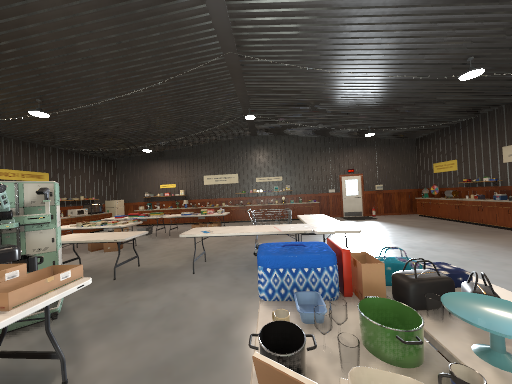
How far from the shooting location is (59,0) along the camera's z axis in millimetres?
2779

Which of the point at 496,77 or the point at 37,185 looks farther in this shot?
the point at 496,77

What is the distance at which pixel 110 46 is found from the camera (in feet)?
11.886

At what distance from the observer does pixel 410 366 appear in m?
0.721

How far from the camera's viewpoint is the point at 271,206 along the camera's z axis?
967.3 centimetres

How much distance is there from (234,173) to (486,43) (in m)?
8.926

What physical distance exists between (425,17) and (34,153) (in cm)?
1183.7

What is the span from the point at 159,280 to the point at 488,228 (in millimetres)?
9196

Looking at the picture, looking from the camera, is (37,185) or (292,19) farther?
(292,19)

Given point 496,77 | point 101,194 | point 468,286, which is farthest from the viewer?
point 101,194

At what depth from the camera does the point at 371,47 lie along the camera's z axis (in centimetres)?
392.0

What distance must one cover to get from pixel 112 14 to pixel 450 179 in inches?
454.43

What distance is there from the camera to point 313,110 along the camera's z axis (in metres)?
6.908

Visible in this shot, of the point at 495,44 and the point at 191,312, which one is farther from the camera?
the point at 495,44

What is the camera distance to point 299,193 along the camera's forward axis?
10.138m

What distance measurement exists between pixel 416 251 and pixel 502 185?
4.987 metres

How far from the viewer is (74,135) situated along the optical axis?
7.128 m

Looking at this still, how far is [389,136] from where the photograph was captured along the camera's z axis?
9431 millimetres

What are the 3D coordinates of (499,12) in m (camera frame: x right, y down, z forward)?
(3.875, -2.857, 3.069)

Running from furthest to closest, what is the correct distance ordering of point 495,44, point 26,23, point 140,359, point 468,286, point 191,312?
point 495,44 → point 26,23 → point 191,312 → point 140,359 → point 468,286

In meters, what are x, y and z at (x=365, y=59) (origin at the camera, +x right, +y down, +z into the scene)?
(2.417, -2.925, 4.256)

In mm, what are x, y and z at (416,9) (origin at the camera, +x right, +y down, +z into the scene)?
(2575, -2928, 3094)

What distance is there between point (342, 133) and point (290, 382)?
1026.9 centimetres
